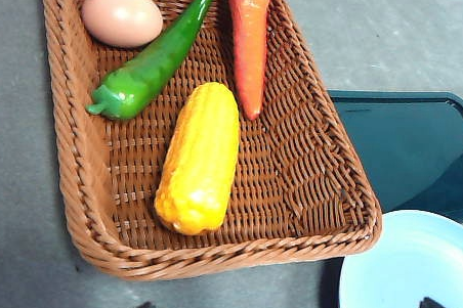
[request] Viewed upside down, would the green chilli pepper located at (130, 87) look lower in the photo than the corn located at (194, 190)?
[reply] yes
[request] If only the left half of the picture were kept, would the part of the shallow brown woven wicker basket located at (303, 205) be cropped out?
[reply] yes
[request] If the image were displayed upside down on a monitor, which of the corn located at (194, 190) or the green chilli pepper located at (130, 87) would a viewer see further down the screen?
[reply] the green chilli pepper
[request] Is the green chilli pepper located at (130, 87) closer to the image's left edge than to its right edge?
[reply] yes
